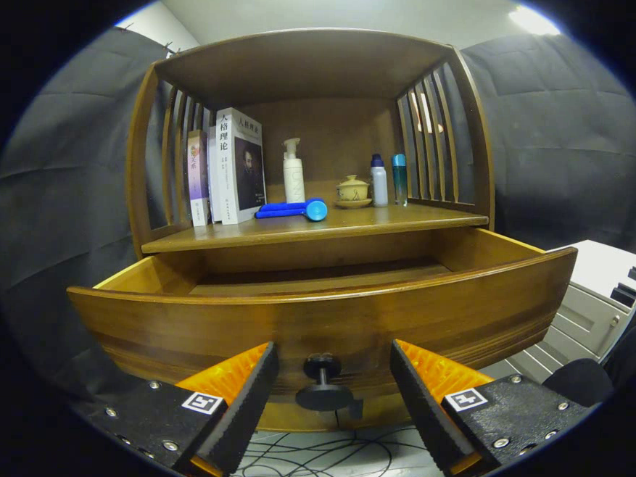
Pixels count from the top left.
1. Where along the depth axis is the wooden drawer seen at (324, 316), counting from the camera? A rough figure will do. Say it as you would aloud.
Fourteen centimetres
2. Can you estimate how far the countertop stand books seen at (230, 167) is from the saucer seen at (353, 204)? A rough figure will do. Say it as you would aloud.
Twenty-seven centimetres
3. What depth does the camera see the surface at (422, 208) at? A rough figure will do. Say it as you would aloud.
Forty-five centimetres
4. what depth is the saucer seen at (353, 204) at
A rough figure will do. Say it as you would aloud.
Fifty-one centimetres
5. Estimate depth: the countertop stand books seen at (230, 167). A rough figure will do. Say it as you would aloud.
Forty-one centimetres
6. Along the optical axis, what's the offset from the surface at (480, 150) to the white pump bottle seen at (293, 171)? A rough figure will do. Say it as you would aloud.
Twenty-three centimetres
